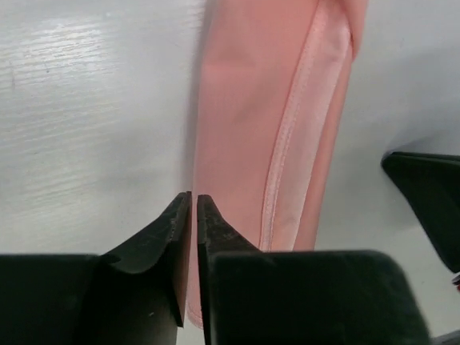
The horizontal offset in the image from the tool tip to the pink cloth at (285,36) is 5.2 cm right.
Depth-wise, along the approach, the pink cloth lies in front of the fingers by 8.9 cm.
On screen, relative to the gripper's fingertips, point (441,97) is higher.
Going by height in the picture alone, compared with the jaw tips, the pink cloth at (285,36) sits higher.
